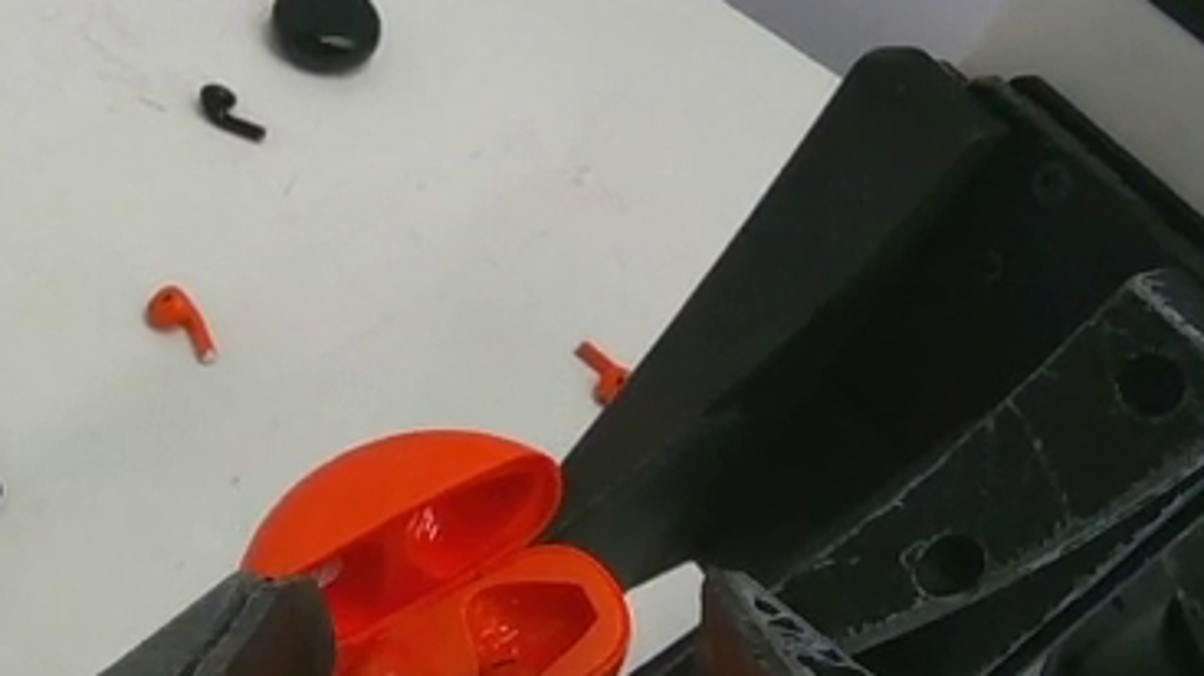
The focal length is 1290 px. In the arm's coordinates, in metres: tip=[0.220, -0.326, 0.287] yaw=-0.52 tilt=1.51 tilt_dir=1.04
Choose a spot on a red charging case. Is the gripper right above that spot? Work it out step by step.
Red charging case: pixel (480, 634)
Where the gripper would land: (456, 663)
Gap right in the image ≈ 0.004 m
Gap up in the image ≈ 0.006 m
Image right, in the arm's axes = (cos(yaw), sin(yaw)) = (cos(-0.52), sin(-0.52)) = (0.868, -0.497)
Image up, in the arm's axes = (-sin(yaw), cos(yaw)) = (0.497, 0.868)
Move = gap right × image right + gap up × image up = 0.004 × (0.868, -0.497) + 0.006 × (0.497, 0.868) = (0.006, 0.003) m
New position = tip + move = (0.220, -0.326) + (0.006, 0.003) = (0.226, -0.323) m
Distance to move = √(0.006² + 0.003²) = 0.007 m
Lined up (within 0.02 m)? 0.007 < 0.02, so yes
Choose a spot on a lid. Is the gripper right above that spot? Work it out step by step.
Lid: pixel (415, 510)
Where the gripper would land: (456, 663)
Gap right in the image ≈ -0.008 m
Gap up in the image ≈ 0.015 m
Image right, in the arm's axes = (cos(yaw), sin(yaw)) = (cos(-0.52), sin(-0.52)) = (0.868, -0.497)
Image up, in the arm's axes = (-sin(yaw), cos(yaw)) = (0.497, 0.868)
Move = gap right × image right + gap up × image up = -0.008 × (0.868, -0.497) + 0.015 × (0.497, 0.868) = (0.001, 0.017) m
New position = tip + move = (0.220, -0.326) + (0.001, 0.017) = (0.221, -0.309) m
Distance to move = √(0.001² + 0.017²) = 0.017 m
Lined up (within 0.02 m)? 0.017 < 0.02, so yes
